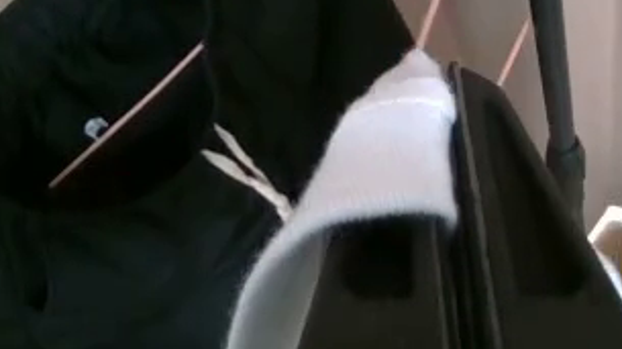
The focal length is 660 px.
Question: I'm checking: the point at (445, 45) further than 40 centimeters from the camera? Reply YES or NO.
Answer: YES

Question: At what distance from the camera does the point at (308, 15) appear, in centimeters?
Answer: 55.7

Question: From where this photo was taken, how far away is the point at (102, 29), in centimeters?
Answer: 49.0

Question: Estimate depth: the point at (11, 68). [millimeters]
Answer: 464

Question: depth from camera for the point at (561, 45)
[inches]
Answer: 16.6

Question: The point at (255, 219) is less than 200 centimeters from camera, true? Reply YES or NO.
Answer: YES

